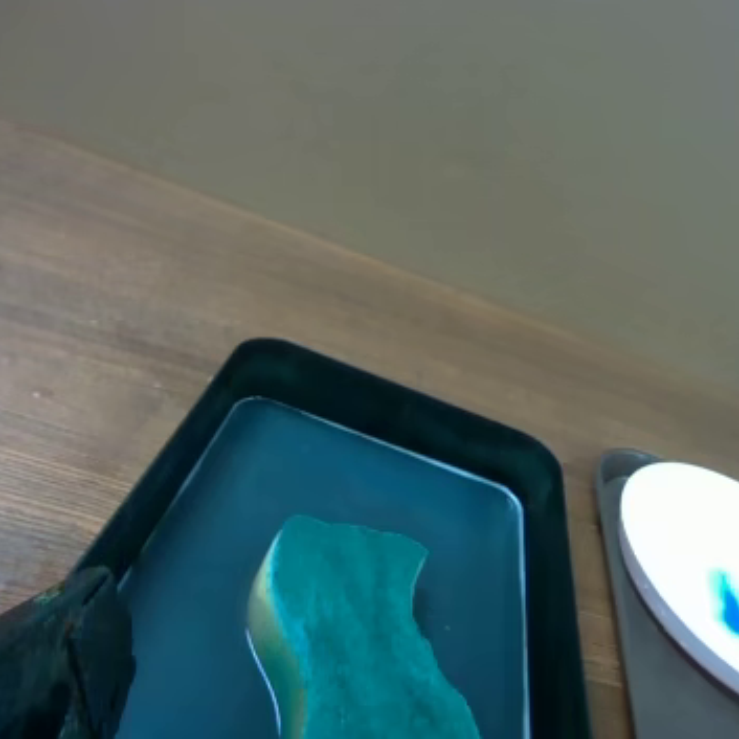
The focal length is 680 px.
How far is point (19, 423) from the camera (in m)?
0.308
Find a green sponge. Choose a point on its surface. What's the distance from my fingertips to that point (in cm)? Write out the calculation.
Where the fingertips would meet: pixel (460, 604), depth ≈ 9.5 cm
Green sponge: pixel (356, 683), depth ≈ 23.9 cm
Forward = object depth - fingertip depth = 23.9 - 9.5 = 14.4 cm
Right of the fingertips ≈ -3.8 cm
Down from the fingertips ≈ 7.9 cm
Total distance = √(forward² + right² + down²) = √(14.4² + (-3.8)² + 7.9²) = 16.9 cm
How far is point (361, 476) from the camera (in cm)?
36.3
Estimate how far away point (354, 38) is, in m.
0.513
